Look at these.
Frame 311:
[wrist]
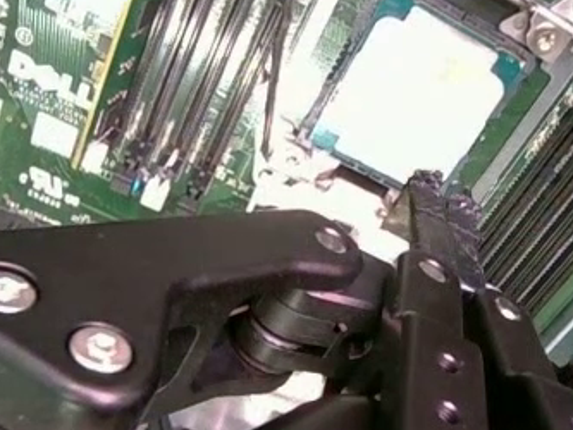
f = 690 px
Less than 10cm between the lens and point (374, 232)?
No
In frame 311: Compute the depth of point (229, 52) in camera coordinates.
20.9cm
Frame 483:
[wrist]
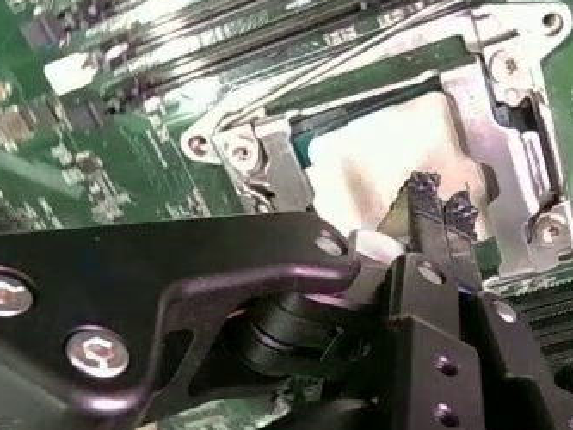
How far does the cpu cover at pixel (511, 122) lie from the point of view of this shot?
16.8cm
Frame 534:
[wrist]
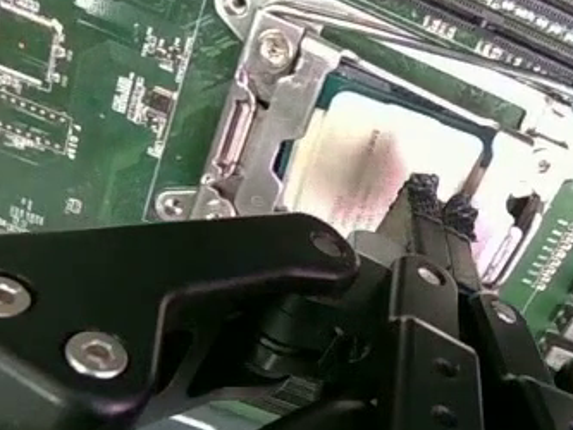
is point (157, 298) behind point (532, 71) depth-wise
No
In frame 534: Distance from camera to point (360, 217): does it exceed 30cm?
No
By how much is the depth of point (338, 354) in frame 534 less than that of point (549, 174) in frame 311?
10.5cm
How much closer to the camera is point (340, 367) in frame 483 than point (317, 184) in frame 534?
6.0cm
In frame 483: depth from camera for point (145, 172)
19.4cm
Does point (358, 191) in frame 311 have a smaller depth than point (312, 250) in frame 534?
No
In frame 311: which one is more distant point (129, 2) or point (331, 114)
Point (331, 114)
